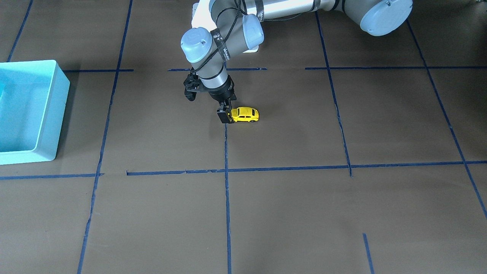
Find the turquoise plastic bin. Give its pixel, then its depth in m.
(34, 94), 0.910 m
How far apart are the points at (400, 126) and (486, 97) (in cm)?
39.5
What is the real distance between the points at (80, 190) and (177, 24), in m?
0.721
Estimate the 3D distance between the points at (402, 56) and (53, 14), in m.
1.431
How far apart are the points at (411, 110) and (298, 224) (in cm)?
60.4
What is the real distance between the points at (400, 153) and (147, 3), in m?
1.153
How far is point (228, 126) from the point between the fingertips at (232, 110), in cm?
5.8
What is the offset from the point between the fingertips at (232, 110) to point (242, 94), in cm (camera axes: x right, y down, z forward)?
3.4, -6.5, 6.2
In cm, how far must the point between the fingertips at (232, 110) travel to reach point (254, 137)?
11.9
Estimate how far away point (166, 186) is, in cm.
80.5
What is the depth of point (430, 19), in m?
1.160
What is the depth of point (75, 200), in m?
0.779
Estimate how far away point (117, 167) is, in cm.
81.9
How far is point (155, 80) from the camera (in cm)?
96.3
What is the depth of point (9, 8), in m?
1.070
